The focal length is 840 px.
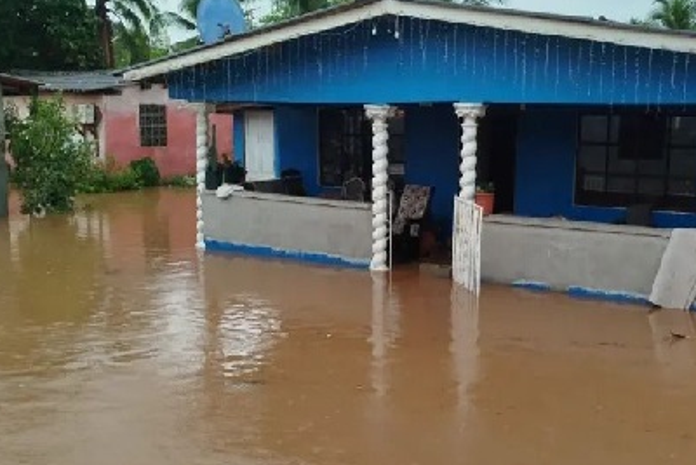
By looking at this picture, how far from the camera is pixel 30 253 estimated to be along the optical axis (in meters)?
14.5

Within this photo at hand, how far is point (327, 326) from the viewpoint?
940 centimetres

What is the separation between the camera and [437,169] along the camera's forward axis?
46.0ft

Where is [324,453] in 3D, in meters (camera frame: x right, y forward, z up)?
(-0.16, 5.89, -1.55)

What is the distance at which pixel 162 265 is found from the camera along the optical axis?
13359 mm

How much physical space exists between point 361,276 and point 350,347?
3.68 meters

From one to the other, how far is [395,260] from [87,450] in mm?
7467

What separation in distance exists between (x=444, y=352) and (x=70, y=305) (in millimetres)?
4922

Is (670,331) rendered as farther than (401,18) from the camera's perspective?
No

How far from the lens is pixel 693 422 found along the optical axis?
632cm

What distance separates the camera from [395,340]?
8.80 metres

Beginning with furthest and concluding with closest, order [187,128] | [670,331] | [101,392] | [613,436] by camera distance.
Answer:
[187,128], [670,331], [101,392], [613,436]

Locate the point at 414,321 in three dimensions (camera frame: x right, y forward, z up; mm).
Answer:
(769, 9599, -1017)

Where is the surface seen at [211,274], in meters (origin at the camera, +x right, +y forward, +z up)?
(-2.00, 12.57, -0.62)

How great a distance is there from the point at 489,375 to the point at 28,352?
4.54 meters

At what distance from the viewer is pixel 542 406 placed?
6.71 m

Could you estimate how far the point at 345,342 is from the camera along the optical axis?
8766 millimetres

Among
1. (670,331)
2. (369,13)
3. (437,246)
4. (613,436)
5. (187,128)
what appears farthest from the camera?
(187,128)

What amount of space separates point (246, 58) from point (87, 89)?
12985 millimetres

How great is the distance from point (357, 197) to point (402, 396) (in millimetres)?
7791

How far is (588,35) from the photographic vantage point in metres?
9.55

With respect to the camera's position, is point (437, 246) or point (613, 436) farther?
point (437, 246)
